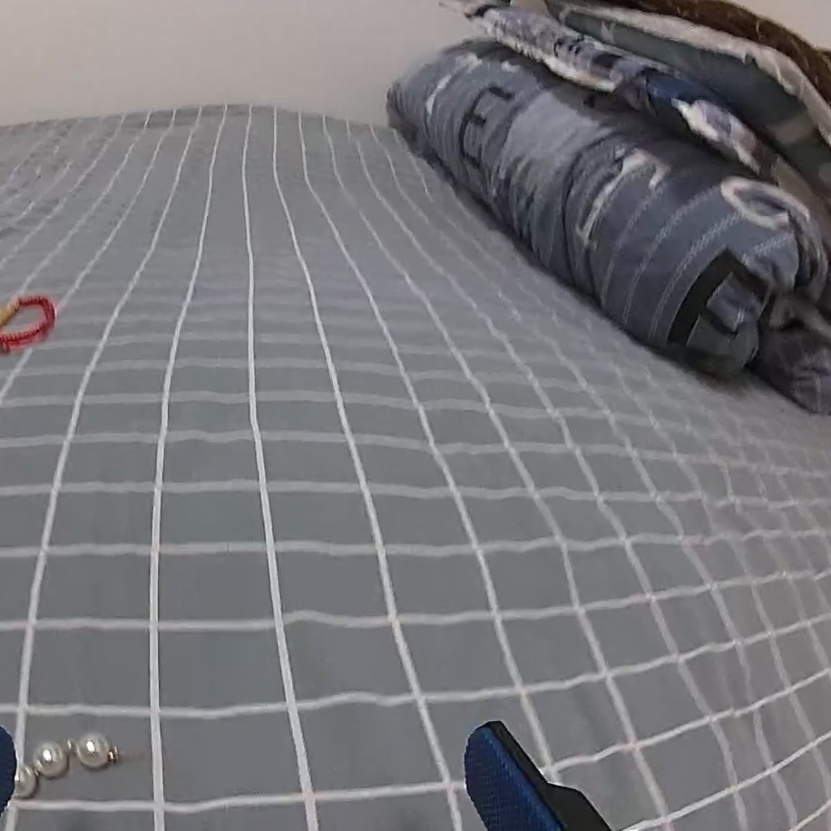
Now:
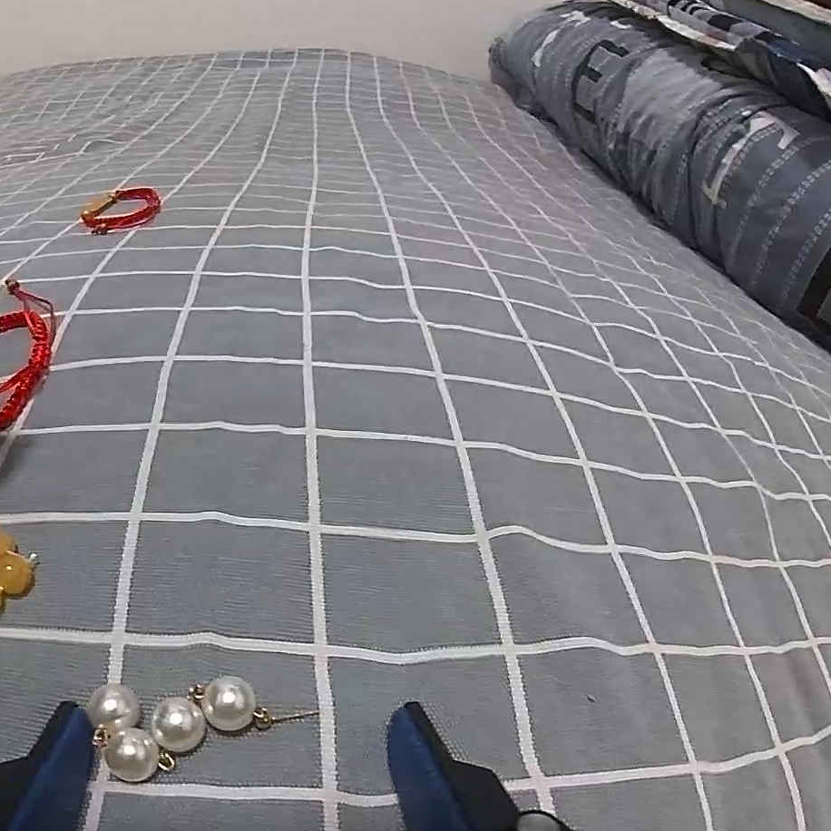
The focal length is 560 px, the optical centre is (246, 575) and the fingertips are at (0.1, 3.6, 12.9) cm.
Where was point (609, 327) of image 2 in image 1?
[438, 408]
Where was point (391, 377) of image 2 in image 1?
[223, 495]
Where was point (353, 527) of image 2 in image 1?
[182, 622]
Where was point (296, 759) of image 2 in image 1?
[137, 783]
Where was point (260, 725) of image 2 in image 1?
[114, 763]
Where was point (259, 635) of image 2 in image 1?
[114, 703]
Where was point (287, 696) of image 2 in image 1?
[132, 743]
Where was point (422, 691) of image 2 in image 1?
[224, 736]
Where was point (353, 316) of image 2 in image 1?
[200, 437]
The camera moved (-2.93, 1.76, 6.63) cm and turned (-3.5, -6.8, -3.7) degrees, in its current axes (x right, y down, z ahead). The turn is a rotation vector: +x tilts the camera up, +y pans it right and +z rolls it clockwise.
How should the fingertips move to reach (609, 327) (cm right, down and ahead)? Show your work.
Same point in image 1: (438, 408)
Lens distortion: too large to triangulate
Estimated depth ≈ 22.4 cm
Right of the camera ≈ 18.8 cm
Down from the camera ≈ -12.8 cm
Offset = (right, down, depth) - fingertips = (18.8, -12.8, 22.4) - (0.1, 3.6, 12.9) = (18.7, -16.4, 9.5) cm
Would closing now pinch that exact spot? no
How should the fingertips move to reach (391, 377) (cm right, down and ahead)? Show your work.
Same point in image 1: (223, 495)
Lens distortion: too large to triangulate
Estimated depth ≈ 18.7 cm
Right of the camera ≈ 5.2 cm
Down from the camera ≈ -7.1 cm
Offset = (right, down, depth) - fingertips = (5.2, -7.1, 18.7) - (0.1, 3.6, 12.9) = (5.1, -10.7, 5.8) cm
Would closing now pinch that exact spot? no
